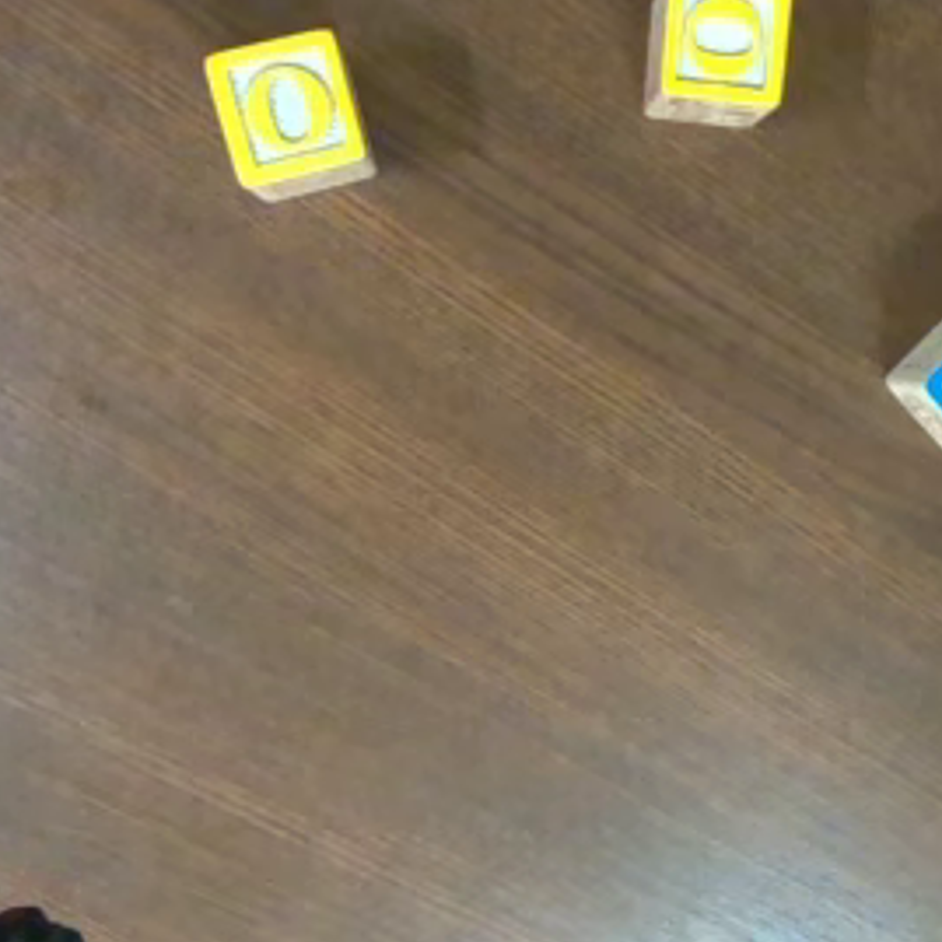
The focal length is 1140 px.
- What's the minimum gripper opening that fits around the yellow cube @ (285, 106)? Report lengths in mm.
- That'd be about 30 millimeters.
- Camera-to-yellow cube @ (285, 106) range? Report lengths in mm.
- About 263 millimeters.
